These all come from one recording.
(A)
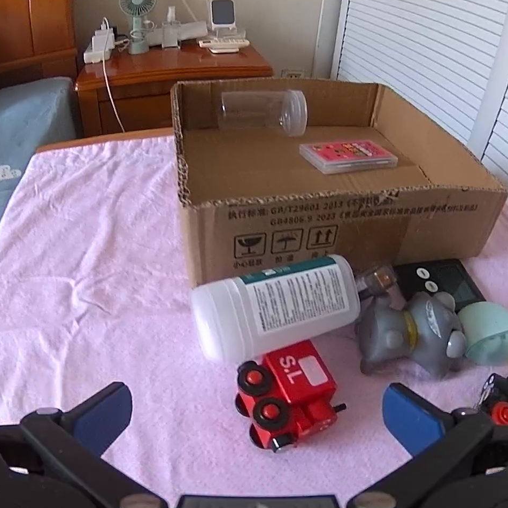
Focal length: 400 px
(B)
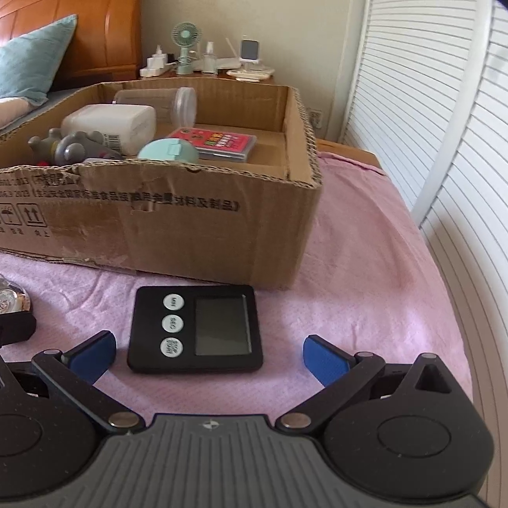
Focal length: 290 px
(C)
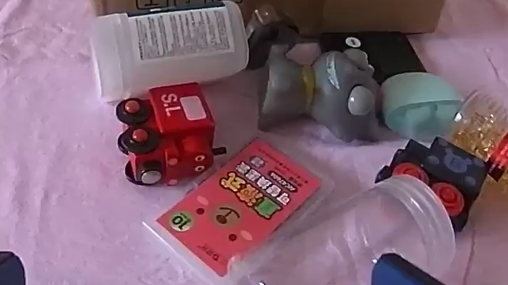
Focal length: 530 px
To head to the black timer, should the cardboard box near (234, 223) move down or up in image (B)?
down
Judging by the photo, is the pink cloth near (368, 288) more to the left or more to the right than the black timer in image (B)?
right
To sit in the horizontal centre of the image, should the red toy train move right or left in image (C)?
right
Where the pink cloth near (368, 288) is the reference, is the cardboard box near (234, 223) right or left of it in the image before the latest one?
left
